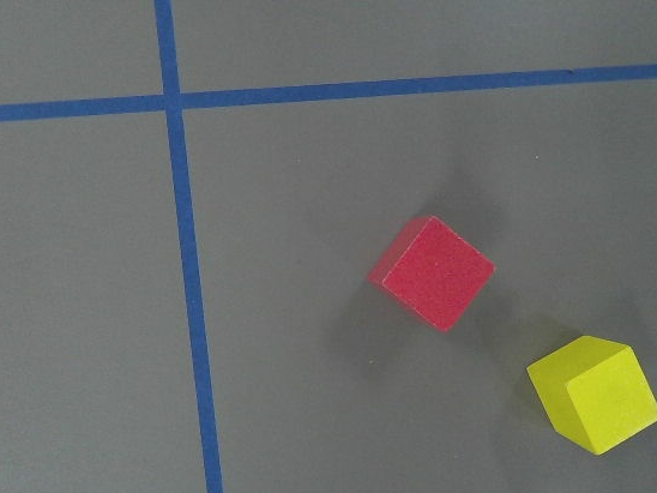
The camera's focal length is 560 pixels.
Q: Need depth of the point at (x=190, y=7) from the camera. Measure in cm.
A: 35.2 centimetres
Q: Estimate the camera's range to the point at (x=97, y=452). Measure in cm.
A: 34.6 centimetres
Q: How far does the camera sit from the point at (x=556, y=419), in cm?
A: 36.9 centimetres
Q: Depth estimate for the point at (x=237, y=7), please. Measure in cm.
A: 35.6 centimetres
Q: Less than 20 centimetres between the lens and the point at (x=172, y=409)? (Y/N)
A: N
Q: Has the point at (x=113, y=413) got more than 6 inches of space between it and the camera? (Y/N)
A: Y
